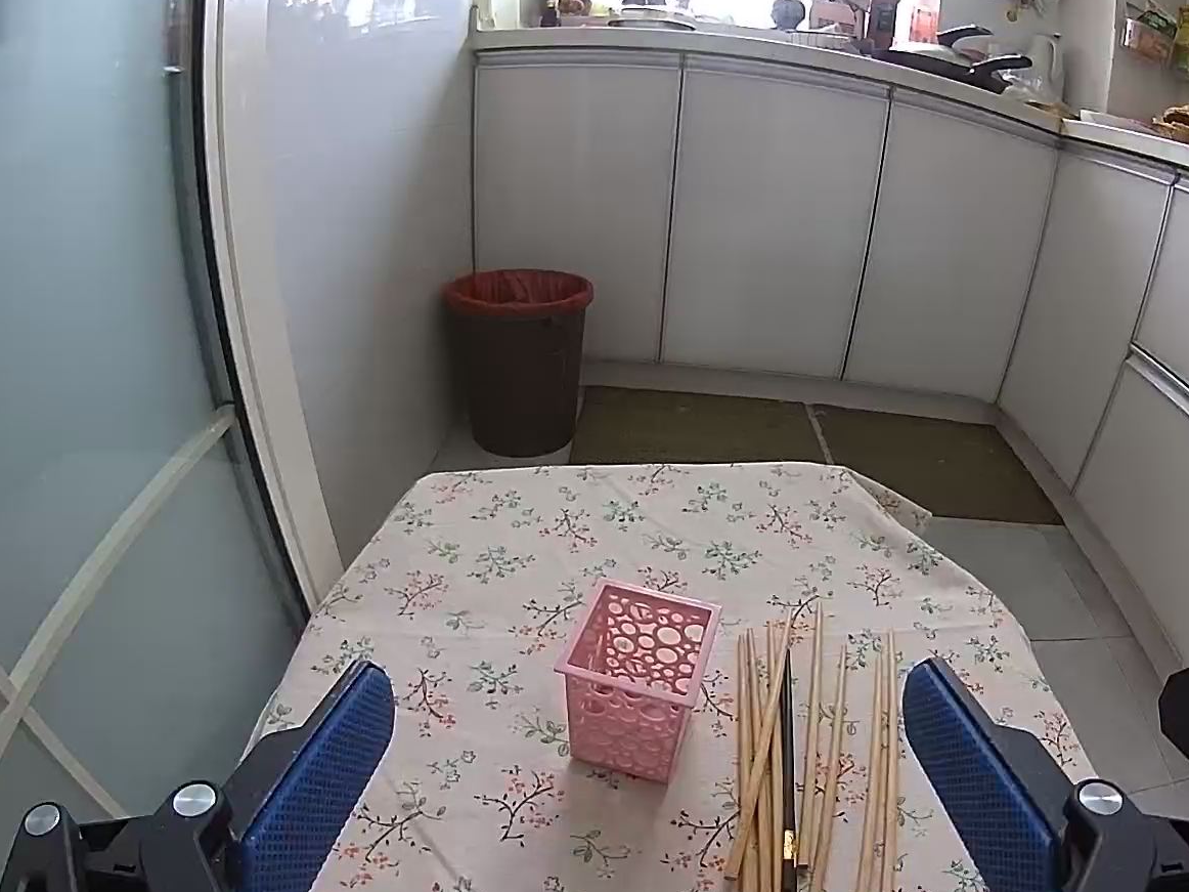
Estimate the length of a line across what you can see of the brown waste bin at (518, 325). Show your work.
Physical size ~ 22.9 cm
Edges: (454, 363), (580, 363)
Size in pixels = 580 - 454 = 126 px
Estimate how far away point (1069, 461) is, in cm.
104.5
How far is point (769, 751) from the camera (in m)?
0.396
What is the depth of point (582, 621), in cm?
35.6
